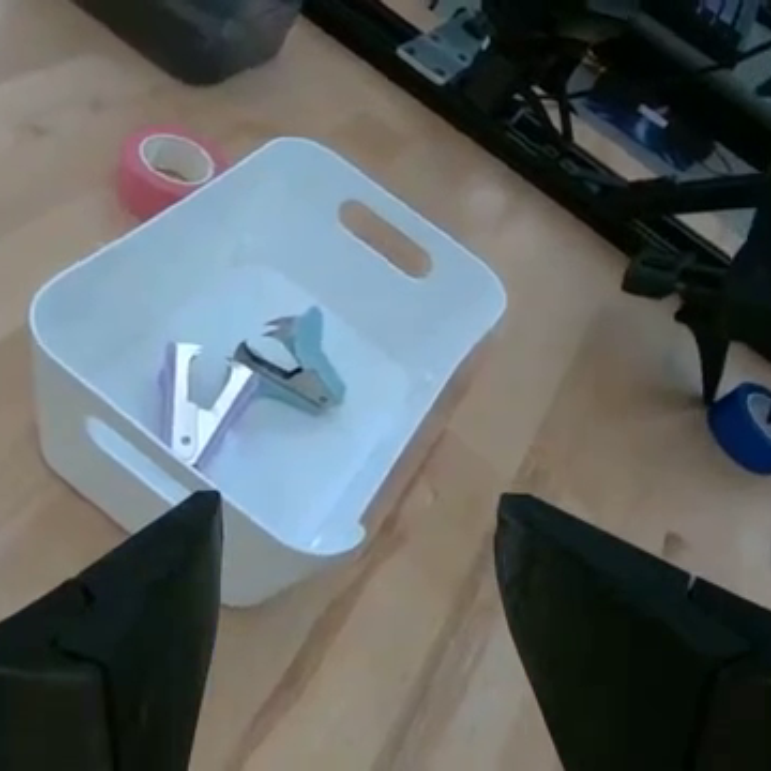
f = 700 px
Before approaching the red tape roll at pixel 161,163, the arm must first move 8.6 cm left and 4.3 cm up.
To bring the tool in line with the staple remover at pixel 275,375, nudge it left.
The forward distance from the fingertips along the approach axis to the red tape roll at pixel 161,163 is 32.7 cm.
In the gripper's forward direction, the gap from the tips to the staple remover at pixel 275,375 measures 21.9 cm.
